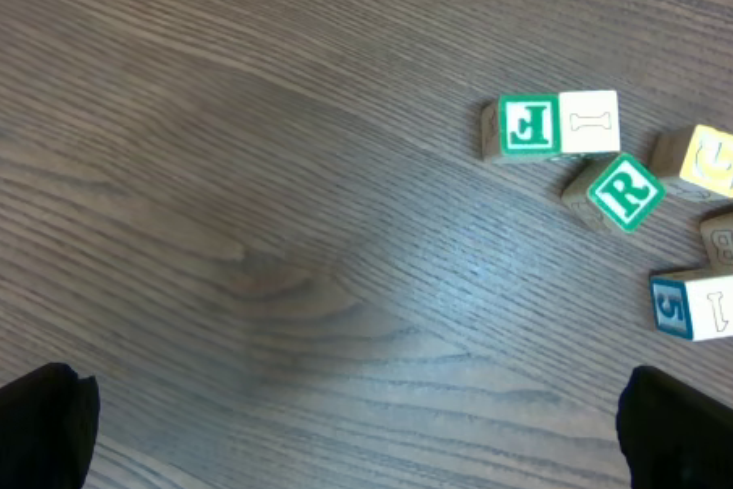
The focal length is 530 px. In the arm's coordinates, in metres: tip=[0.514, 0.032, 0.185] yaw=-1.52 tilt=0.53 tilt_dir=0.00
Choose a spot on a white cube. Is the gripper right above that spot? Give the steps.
White cube: at (701, 297)
Where the gripper would land: (324, 298)
Gap right in the picture: about 0.183 m
Gap up in the picture: about 0.005 m
Picture right, in the arm's axes = (cos(yaw), sin(yaw)) = (cos(-1.52), sin(-1.52)) = (0.051, -0.999)
Picture up, in the arm's axes = (-sin(yaw), cos(yaw)) = (0.999, 0.051)
Move = gap right * picture right + gap up * picture up = 0.183 * (0.051, -0.999) + 0.005 * (0.999, 0.051) = (0.014, -0.183) m
Goal = tip + move = (0.514, 0.032) + (0.014, -0.183) = (0.528, -0.151) m
Distance to move = sqrt(0.014^2 + (-0.183)^2) = 0.184 m
Lined up (within 0.02 m)? 0.184 >= 0.02, so no
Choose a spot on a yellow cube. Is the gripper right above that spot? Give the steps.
Yellow cube: at (701, 157)
Where the gripper would land: (324, 298)
Gap right in the picture: about 0.185 m
Gap up in the picture: about 0.074 m
Picture right, in the arm's axes = (cos(yaw), sin(yaw)) = (cos(-1.52), sin(-1.52)) = (0.051, -0.999)
Picture up, in the arm's axes = (-sin(yaw), cos(yaw)) = (0.999, 0.051)
Move = gap right * picture right + gap up * picture up = 0.185 * (0.051, -0.999) + 0.074 * (0.999, 0.051) = (0.083, -0.181) m
Goal = tip + move = (0.514, 0.032) + (0.083, -0.181) = (0.597, -0.149) m
Distance to move = sqrt(0.083^2 + (-0.181)^2) = 0.199 m
Lined up (within 0.02 m)? 0.199 >= 0.02, so no
